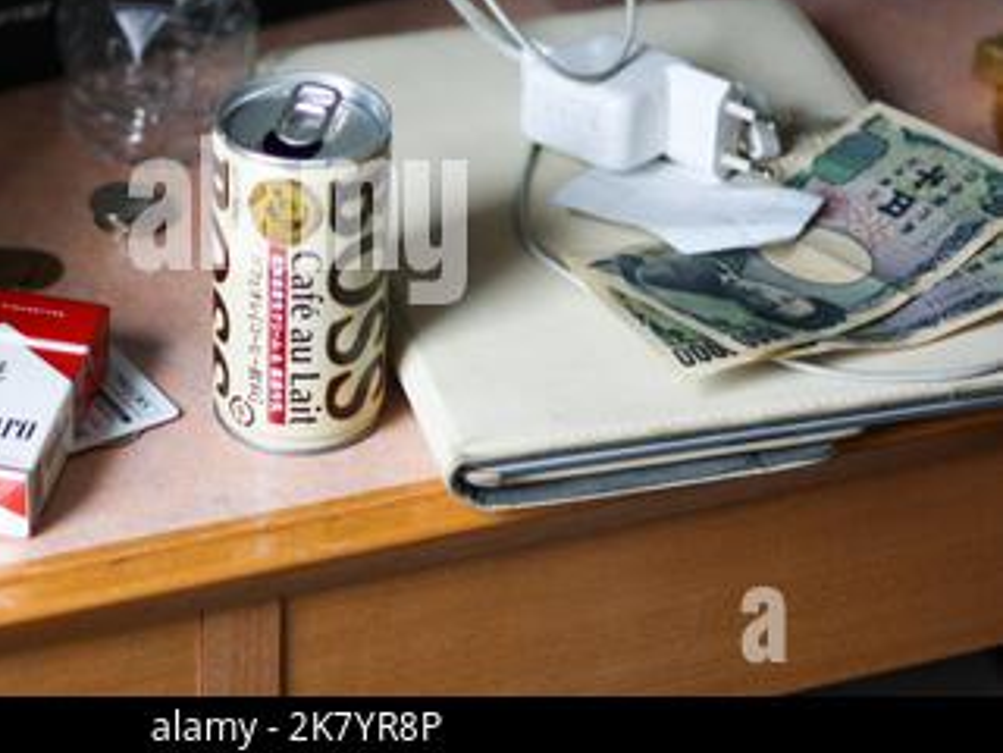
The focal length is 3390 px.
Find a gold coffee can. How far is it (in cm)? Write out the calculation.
Location: (299, 261)
Edge pixels: (296, 450), (305, 73)
Apparent size = √((305 − 296)² + (450 − 73)²) = 377 px
Real size ≈ 10.5 cm
Depth = focal length × real size / apparent size = 3390 × 10.5 / 377 = 94.4 cm
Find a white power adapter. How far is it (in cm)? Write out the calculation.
Location: (644, 111)
Edge pixels: (525, 89), (775, 136)
Apparent size = √((775 − 525)² + (136 − 89)²) = 254 px
Real size ≈ 8.0 cm
Depth = focal length × real size / apparent size = 3390 × 8.0 / 254 = 106.8 cm
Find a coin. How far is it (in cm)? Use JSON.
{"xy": [14, 268], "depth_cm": 105.1}
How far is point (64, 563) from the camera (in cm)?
94.3
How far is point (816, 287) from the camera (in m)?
1.02
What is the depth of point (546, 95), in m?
1.07
